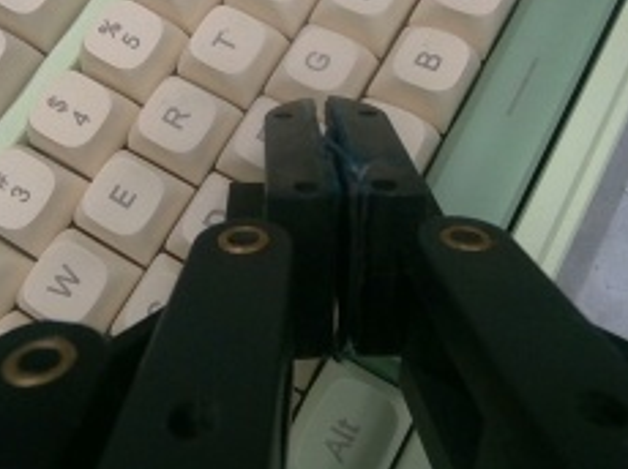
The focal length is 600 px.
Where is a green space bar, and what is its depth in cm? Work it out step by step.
Location: (495, 143)
Endpoints: (511, 22), (587, 59)
Size in pixels = √((587 - 511)² + (59 - 22)²) = 85 px
Physical size ≈ 1.6 cm
Depth = focal length × physical size / size in pixels = 600 × 1.6 / 85 = 11.3 cm
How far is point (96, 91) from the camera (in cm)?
11.7
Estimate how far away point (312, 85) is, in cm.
11.6
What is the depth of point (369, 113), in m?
0.107
